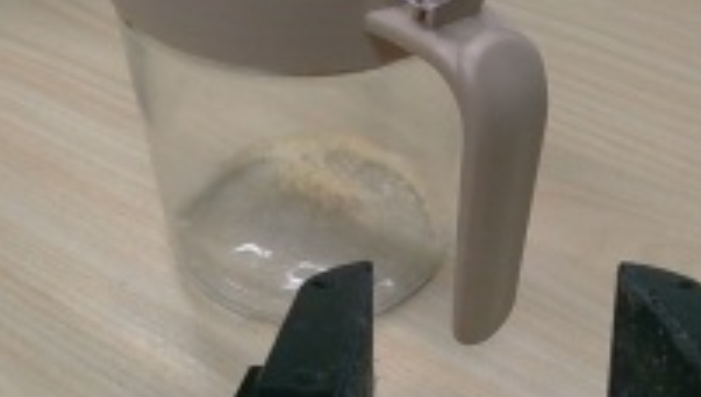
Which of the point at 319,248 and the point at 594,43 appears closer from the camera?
the point at 319,248

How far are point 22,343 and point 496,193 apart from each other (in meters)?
0.126

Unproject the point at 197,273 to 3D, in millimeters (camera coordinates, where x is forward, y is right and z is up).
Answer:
(200, -39, -20)

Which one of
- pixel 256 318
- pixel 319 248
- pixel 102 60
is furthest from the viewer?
pixel 102 60

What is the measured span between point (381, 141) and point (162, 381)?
0.080 m

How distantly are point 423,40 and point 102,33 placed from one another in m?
0.200

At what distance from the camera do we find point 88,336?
0.194 metres

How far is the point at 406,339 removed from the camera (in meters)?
0.193

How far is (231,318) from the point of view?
0.199 m

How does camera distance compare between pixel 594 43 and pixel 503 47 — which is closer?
pixel 503 47

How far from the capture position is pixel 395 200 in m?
0.174

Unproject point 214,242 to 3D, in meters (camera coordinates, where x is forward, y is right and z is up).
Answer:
(0.184, -0.032, -0.011)

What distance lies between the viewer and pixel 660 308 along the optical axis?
0.274ft

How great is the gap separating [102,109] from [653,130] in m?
0.188

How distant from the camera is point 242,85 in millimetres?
149

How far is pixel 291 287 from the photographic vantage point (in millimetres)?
185

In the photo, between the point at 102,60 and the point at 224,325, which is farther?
the point at 102,60

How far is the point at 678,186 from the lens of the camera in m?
0.239

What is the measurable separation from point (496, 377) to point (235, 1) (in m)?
0.107

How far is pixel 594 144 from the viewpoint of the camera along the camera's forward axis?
254 millimetres

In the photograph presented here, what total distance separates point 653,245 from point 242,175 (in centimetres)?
12.6

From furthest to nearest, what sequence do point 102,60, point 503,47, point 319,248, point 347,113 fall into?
point 102,60 → point 319,248 → point 347,113 → point 503,47

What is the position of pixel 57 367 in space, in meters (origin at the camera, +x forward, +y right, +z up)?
(0.187, -0.070, -0.041)
